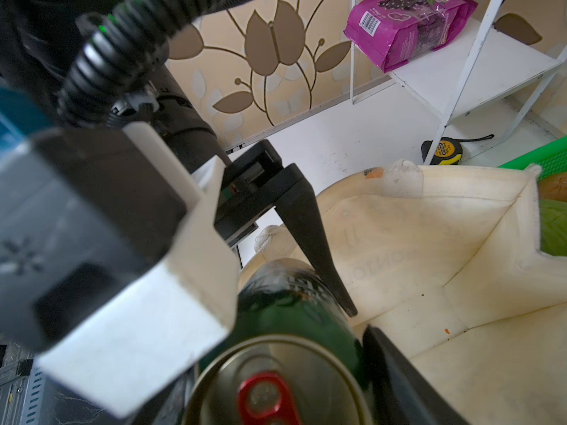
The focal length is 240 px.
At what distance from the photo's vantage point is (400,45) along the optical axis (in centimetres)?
40.8

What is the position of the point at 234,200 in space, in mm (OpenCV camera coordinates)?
(-25, -6, 123)

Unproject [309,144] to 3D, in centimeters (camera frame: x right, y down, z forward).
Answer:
(7.1, -17.0, 63.2)

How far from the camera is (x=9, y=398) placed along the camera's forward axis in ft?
1.611

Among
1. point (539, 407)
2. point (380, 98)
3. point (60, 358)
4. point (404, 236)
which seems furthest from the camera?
point (380, 98)

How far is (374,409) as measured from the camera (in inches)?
2.70

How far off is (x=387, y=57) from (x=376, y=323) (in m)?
0.440

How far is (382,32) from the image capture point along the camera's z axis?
0.411 meters

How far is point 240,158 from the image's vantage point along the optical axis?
121 mm

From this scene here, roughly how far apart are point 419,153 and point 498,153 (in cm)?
15.1

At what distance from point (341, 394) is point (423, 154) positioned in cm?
57.4

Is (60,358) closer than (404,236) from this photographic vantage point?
Yes

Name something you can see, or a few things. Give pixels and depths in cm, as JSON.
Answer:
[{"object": "green cabbage", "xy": [562, 227], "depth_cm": 33.2}, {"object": "brown potato", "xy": [562, 186], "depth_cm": 39.2}]

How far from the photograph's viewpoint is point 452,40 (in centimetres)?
44.1

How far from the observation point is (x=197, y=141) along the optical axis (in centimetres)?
13.4

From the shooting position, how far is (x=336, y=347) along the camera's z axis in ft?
0.236

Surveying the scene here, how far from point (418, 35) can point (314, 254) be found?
1.534 ft

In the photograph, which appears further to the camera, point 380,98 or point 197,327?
point 380,98
